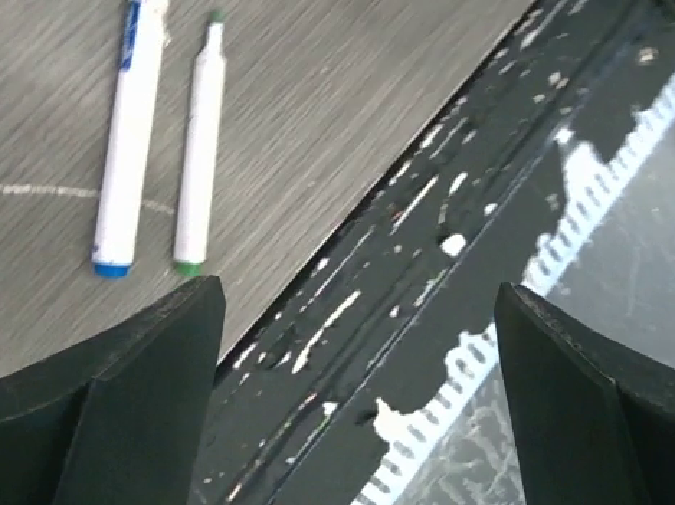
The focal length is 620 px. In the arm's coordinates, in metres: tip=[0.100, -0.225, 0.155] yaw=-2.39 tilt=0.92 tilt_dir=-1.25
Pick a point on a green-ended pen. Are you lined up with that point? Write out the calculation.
Green-ended pen: pixel (199, 147)
Spot straight below the gripper: (205, 246)
Offset right in the picture ≈ -0.002 m
Offset up in the picture ≈ 0.042 m
Picture right, in the arm's axes = (cos(yaw), sin(yaw)) = (cos(-2.39), sin(-2.39)) = (-0.731, -0.683)
Picture up, in the arm's axes = (-sin(yaw), cos(yaw)) = (0.683, -0.731)
Move = offset right × picture right + offset up × picture up = -0.002 × (-0.731, -0.683) + 0.042 × (0.683, -0.731) = (0.030, -0.029) m
Goal = tip + move = (0.100, -0.225) + (0.030, -0.029) = (0.130, -0.254) m
Distance to move = √(0.030² + (-0.029)²) = 0.042 m
Lined up (within 0.02 m)? 0.042 ≥ 0.02, so no
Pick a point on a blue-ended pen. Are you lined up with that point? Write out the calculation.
Blue-ended pen: pixel (130, 104)
Spot straight below the gripper: (205, 246)
Offset right in the picture ≈ -0.030 m
Offset up in the picture ≈ 0.057 m
Picture right, in the arm's axes = (cos(yaw), sin(yaw)) = (cos(-2.39), sin(-2.39)) = (-0.731, -0.683)
Picture up, in the arm's axes = (-sin(yaw), cos(yaw)) = (0.683, -0.731)
Move = offset right × picture right + offset up × picture up = -0.030 × (-0.731, -0.683) + 0.057 × (0.683, -0.731) = (0.061, -0.021) m
Goal = tip + move = (0.100, -0.225) + (0.061, -0.021) = (0.161, -0.246) m
Distance to move = √(0.061² + (-0.021)²) = 0.065 m
Lined up (within 0.02 m)? 0.065 ≥ 0.02, so no
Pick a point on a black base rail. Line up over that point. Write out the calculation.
Black base rail: pixel (446, 219)
Spot straight below the gripper: (205, 246)
Offset right in the picture ≈ 0.131 m
Offset up in the picture ≈ 0.008 m
Picture right, in the arm's axes = (cos(yaw), sin(yaw)) = (cos(-2.39), sin(-2.39)) = (-0.731, -0.683)
Picture up, in the arm's axes = (-sin(yaw), cos(yaw)) = (0.683, -0.731)
Move = offset right × picture right + offset up × picture up = 0.131 × (-0.731, -0.683) + 0.008 × (0.683, -0.731) = (-0.090, -0.095) m
Goal = tip + move = (0.100, -0.225) + (-0.090, -0.095) = (0.010, -0.320) m
Distance to move = √((-0.090)² + (-0.095)²) = 0.131 m
Lined up before moving (within 0.02 m)? 0.131 ≥ 0.02, so no
